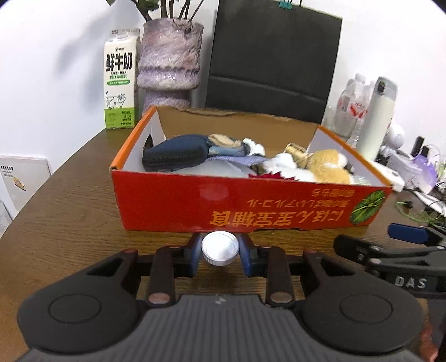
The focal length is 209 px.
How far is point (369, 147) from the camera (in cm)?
40.5
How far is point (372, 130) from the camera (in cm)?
38.3
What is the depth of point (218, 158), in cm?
23.8
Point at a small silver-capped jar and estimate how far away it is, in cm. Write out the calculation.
Location: (220, 248)
Opposite edges: (218, 231), (223, 266)
Span in pixels = sqrt((223 - 218)^2 + (266 - 231)^2) = 35 px
True span ≈ 2.4 cm
Distance = focal length * true span / span in pixels = 209 * 2.4 / 35 = 14.3 cm
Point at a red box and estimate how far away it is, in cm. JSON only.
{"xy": [178, 200], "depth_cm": 17.3}
